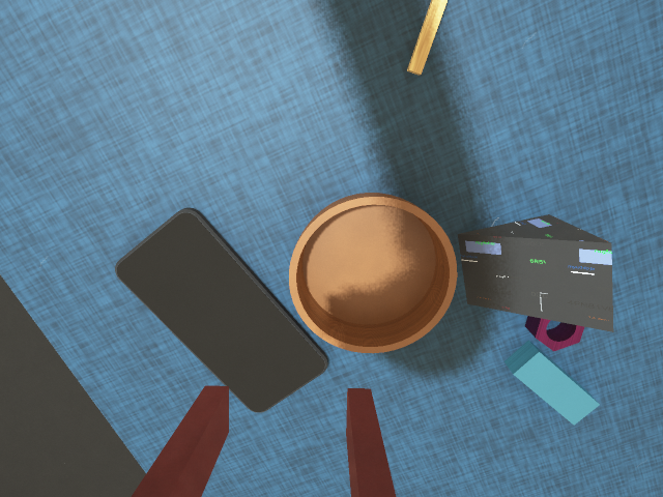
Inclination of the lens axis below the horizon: 72°
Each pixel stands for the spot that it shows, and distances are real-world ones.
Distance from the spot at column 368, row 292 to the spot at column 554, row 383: 15.3cm
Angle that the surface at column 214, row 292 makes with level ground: 0°
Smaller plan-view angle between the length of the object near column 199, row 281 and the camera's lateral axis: 52°
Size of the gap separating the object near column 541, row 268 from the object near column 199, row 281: 11.0cm
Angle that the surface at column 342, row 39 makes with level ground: 0°
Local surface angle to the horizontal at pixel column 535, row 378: 0°
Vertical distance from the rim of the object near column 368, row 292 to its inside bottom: 2.7cm
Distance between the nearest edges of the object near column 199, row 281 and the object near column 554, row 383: 13.4cm
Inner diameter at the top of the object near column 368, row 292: 9.6cm
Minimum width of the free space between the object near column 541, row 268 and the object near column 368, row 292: 1.4cm
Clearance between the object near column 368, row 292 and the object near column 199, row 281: 1.7cm
